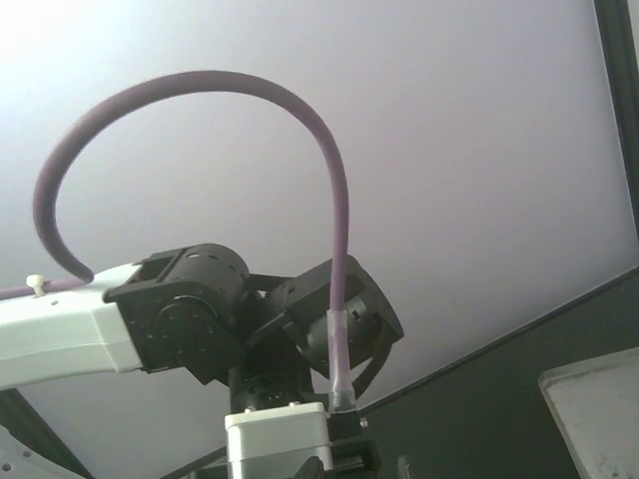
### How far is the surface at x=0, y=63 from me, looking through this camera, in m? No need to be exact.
0.53 m

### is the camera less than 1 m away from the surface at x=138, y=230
Yes

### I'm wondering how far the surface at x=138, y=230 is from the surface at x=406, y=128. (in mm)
398 mm

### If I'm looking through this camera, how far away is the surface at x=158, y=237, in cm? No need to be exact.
61 cm

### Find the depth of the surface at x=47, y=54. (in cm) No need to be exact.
53 cm

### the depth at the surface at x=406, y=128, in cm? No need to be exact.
61 cm

